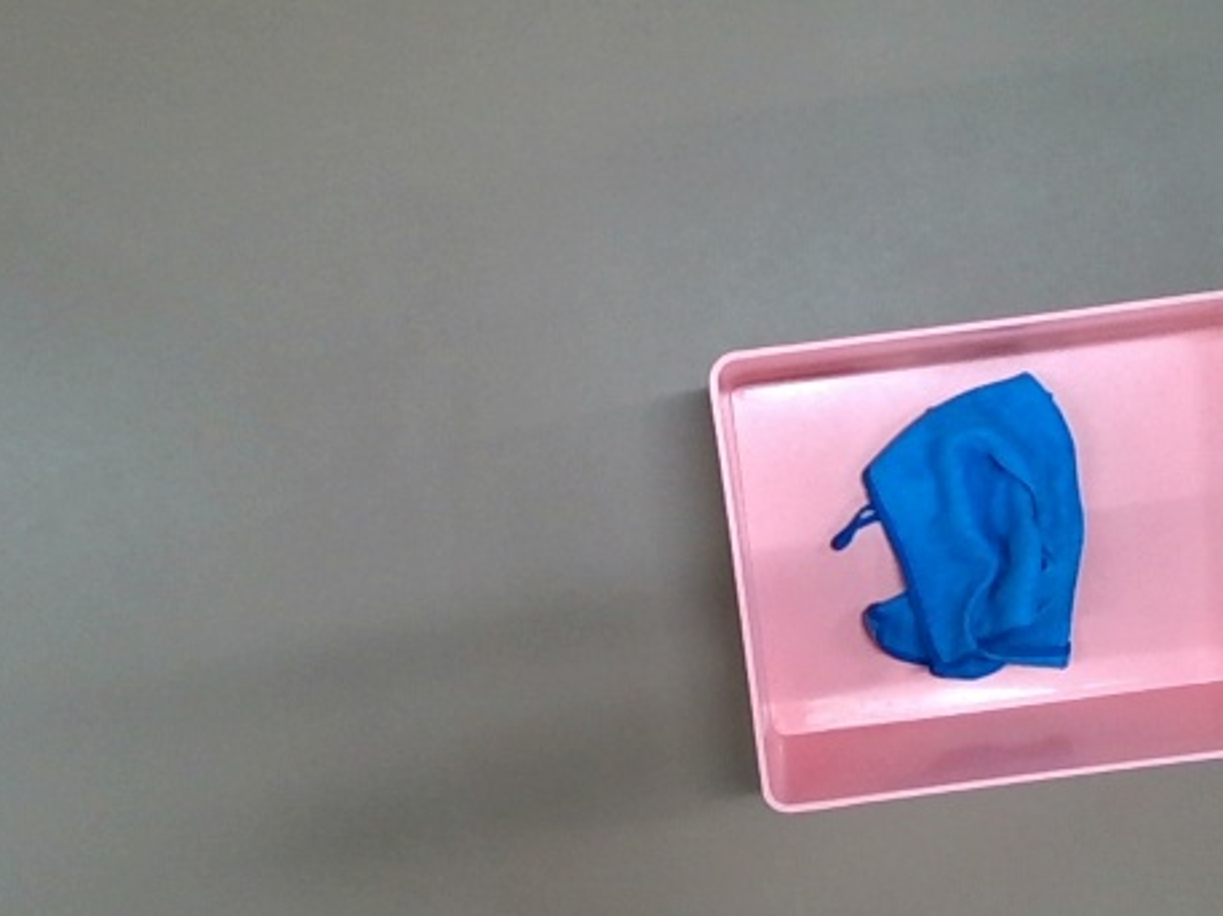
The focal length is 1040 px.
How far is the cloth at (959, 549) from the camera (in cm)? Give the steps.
True size ~ 16.1 cm
Edge pixels: (941, 404), (976, 677)
Apparent size = sqrt((976 - 941)**2 + (677 - 404)**2) = 275 px
Distance from the camera = focal length * true size / apparent size = 1040 * 16.1 / 275 = 60.9 cm
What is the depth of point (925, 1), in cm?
57.3
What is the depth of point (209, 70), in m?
0.581
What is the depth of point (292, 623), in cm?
63.0
